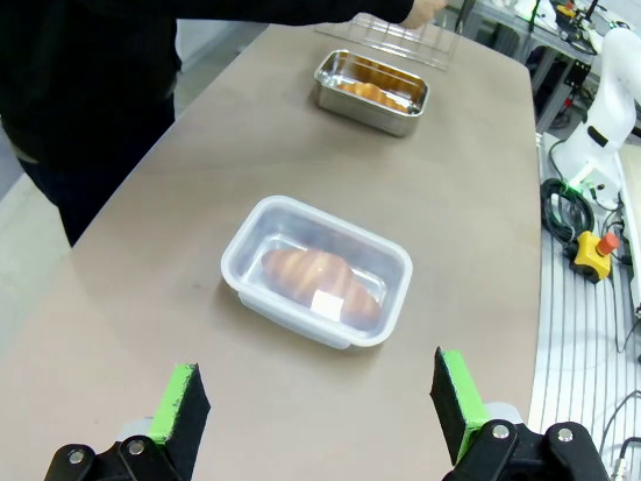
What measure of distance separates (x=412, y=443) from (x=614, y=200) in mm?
845

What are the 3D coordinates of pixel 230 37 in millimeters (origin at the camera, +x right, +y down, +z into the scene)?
(-546, -1250, 2363)

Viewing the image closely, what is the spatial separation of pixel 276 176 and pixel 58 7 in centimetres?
36.3

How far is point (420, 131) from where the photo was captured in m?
0.697

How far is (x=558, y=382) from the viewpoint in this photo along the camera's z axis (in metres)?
0.628

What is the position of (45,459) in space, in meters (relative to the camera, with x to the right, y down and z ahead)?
(-0.280, 0.225, 0.326)

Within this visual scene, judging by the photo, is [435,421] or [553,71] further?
[553,71]

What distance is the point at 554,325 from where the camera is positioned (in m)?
0.694

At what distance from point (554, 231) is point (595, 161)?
0.228 meters

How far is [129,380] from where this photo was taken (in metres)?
0.396

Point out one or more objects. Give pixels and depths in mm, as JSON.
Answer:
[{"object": "lidded pan", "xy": [319, 270], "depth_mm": 470}]

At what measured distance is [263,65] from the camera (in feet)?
2.404

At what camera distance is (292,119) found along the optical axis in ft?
2.162

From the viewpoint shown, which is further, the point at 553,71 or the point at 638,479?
the point at 553,71

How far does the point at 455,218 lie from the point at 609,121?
51.8cm

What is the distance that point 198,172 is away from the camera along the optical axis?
1.853 feet

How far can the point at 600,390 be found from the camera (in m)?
0.625

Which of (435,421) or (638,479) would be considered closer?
(435,421)
